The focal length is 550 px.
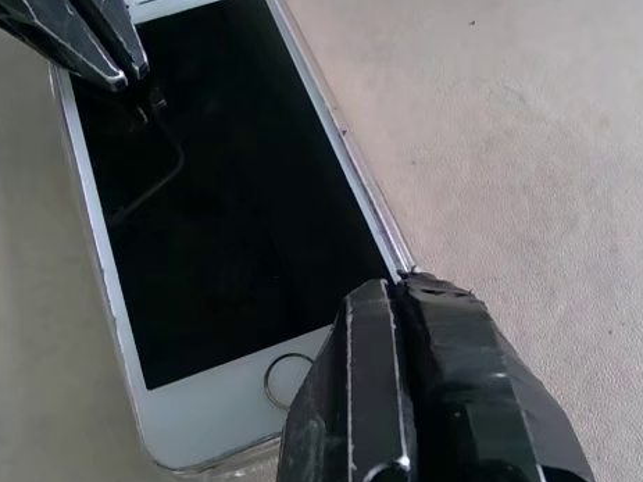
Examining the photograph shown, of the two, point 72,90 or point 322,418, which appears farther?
point 72,90

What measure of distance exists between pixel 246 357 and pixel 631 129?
0.094 metres

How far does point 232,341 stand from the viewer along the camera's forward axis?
99mm

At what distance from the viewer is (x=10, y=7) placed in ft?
0.349

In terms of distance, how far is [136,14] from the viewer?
133 millimetres

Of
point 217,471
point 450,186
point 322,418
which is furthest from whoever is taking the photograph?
point 450,186

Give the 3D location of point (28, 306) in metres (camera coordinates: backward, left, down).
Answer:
(-0.113, 0.060, 0.013)

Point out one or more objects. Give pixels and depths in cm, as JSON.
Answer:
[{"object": "home button", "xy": [279, 378], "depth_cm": 9.5}]

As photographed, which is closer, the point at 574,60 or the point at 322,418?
the point at 322,418

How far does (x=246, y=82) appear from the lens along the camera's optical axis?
12.4 cm

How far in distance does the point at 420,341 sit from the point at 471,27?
0.299 ft

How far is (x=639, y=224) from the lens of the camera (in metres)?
0.108

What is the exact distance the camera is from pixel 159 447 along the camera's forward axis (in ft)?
0.299

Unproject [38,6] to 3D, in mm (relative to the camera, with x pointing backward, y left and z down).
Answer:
(-108, 55, -45)

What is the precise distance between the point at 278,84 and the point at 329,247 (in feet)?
0.137

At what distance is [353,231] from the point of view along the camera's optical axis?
10.6cm

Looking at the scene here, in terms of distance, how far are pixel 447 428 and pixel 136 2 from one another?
4.90 inches

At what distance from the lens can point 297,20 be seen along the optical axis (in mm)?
136
